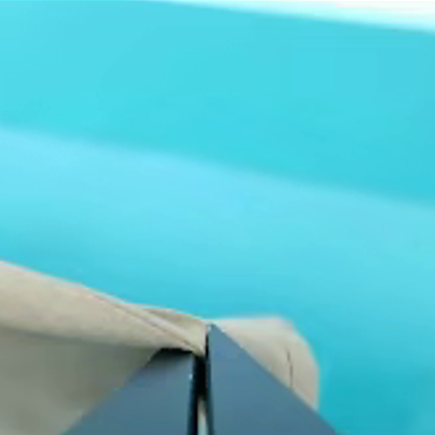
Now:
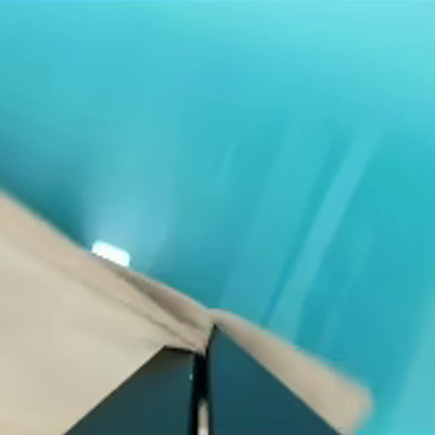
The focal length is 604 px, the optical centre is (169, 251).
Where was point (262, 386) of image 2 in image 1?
on the gripper
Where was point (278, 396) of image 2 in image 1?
on the gripper
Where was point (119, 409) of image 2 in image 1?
on the gripper
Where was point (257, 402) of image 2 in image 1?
on the gripper
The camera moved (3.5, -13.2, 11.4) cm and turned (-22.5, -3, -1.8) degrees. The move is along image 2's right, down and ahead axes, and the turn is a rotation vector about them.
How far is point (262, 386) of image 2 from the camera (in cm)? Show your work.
Same point in image 1: it moves with the camera, so can't triangulate
Depth ~ 12.8 cm
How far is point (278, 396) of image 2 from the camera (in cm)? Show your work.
Same point in image 1: it moves with the camera, so can't triangulate
Depth ~ 12.3 cm
